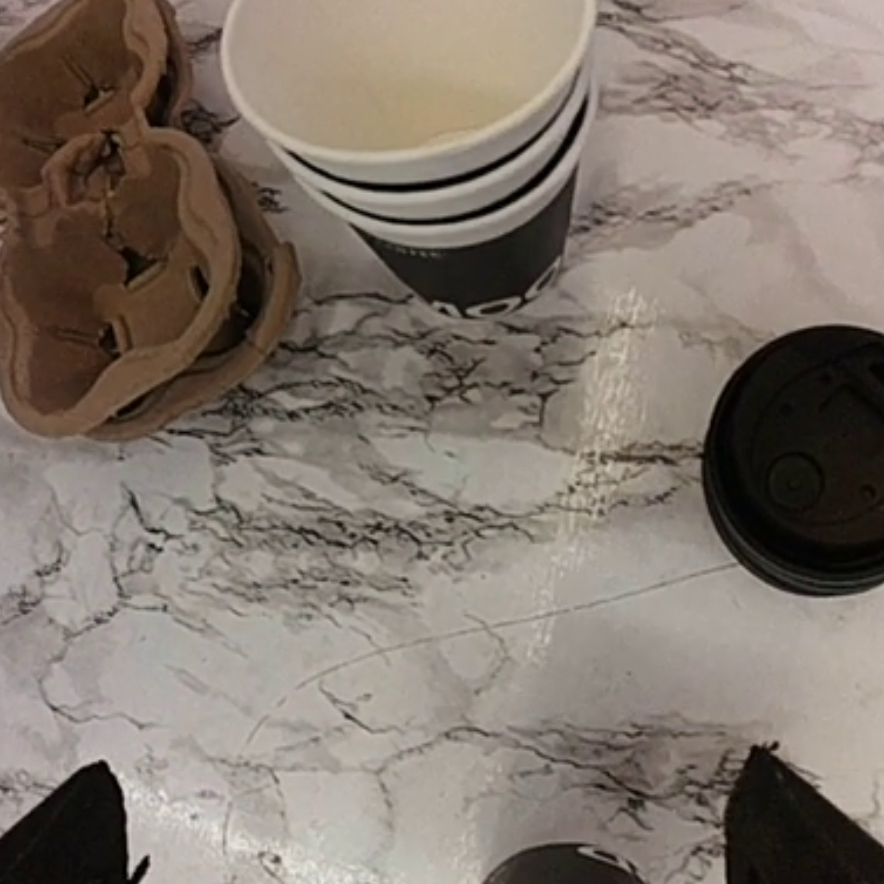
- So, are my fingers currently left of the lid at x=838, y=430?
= Yes
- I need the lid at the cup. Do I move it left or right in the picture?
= left
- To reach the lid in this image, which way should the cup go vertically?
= down
